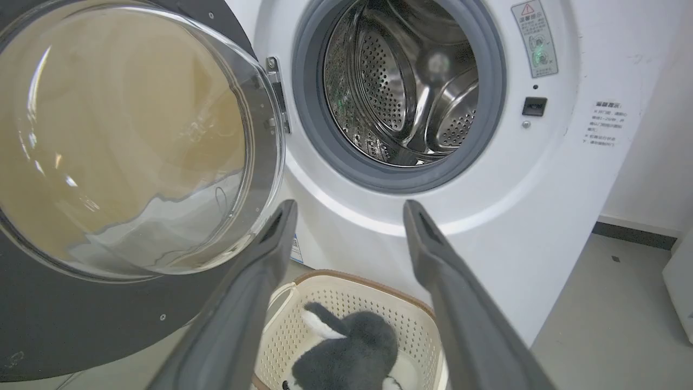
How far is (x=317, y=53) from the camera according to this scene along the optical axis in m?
0.452

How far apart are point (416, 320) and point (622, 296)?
537 mm

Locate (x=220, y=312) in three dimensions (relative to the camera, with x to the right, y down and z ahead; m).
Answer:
(-0.029, 0.028, 0.061)

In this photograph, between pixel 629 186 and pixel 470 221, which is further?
pixel 629 186

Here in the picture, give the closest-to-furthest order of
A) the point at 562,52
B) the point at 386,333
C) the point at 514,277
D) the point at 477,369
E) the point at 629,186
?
the point at 477,369
the point at 562,52
the point at 514,277
the point at 386,333
the point at 629,186

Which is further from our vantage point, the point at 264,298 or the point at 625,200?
the point at 625,200

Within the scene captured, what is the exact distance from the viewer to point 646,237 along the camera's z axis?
0.703 meters

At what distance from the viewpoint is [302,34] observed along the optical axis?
0.423m

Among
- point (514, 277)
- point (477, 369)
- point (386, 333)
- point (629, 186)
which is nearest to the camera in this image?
point (477, 369)

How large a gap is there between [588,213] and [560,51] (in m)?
0.193

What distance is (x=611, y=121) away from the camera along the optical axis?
266 millimetres

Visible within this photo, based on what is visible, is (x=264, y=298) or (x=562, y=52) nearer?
(x=264, y=298)

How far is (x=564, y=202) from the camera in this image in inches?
12.84

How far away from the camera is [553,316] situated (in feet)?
1.901

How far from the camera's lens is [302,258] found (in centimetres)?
71.2

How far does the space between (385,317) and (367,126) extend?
1.742 ft

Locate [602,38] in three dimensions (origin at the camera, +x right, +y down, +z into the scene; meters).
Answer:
(0.243, -0.145, 0.241)

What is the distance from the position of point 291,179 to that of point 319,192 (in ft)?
0.226

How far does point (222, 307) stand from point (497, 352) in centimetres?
6.2

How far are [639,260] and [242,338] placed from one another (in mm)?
1026

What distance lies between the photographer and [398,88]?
75.2 centimetres

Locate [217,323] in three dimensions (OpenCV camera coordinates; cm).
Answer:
(-2.9, 2.9, 5.8)

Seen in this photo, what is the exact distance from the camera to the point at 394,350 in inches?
19.39
